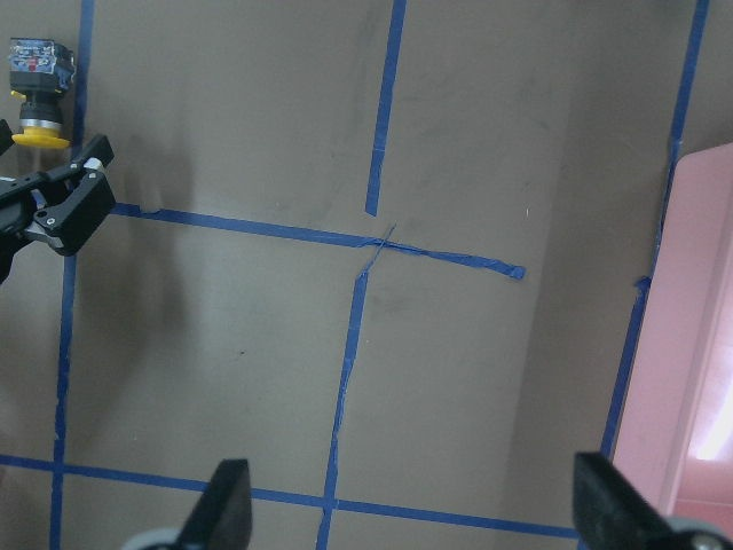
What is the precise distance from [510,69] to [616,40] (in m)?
0.086

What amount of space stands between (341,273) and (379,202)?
2.63 inches

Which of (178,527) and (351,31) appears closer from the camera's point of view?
(351,31)

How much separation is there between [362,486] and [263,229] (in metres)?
0.242

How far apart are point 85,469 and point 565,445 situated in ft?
1.397

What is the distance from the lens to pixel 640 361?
44.2 centimetres

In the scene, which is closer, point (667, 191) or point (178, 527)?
point (667, 191)

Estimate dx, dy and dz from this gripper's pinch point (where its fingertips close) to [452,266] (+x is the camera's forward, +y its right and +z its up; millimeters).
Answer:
(284, 59, 67)

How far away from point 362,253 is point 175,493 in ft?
0.893

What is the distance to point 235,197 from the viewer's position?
1.431 feet

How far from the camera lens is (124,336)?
453 millimetres

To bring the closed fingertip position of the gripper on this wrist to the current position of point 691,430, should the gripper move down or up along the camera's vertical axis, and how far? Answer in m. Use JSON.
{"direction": "down", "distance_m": 0.047}

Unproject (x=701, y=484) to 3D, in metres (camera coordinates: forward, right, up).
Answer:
(0.473, 0.298, -0.185)

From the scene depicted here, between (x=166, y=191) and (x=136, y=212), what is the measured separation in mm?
30

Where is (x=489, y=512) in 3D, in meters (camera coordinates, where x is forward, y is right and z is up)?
(0.478, 0.110, -0.212)

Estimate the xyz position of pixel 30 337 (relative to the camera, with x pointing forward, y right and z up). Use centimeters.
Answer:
(45.3, -28.9, -5.2)

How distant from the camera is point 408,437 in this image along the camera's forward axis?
18.38 inches

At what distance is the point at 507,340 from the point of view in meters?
0.454

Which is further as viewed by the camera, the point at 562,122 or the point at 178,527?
the point at 178,527

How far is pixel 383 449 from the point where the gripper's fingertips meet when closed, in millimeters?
322

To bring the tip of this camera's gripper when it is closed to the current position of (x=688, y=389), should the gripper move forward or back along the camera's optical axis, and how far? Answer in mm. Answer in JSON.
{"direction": "forward", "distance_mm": 207}

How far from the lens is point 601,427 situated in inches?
18.35

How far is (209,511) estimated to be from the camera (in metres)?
0.117

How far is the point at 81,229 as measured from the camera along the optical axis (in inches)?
14.02

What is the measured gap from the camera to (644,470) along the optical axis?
411mm
